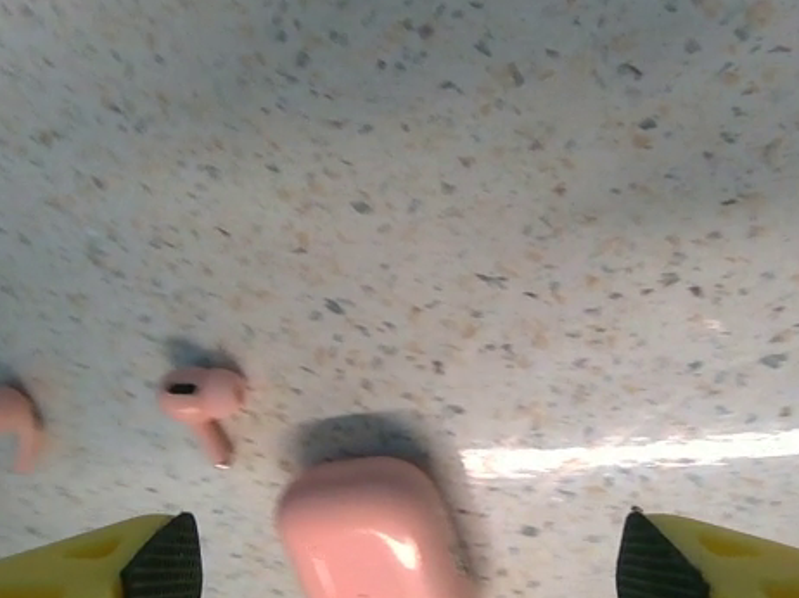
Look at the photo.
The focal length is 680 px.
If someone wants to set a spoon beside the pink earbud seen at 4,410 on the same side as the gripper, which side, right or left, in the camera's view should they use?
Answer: Right
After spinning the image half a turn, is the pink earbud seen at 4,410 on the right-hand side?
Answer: Yes
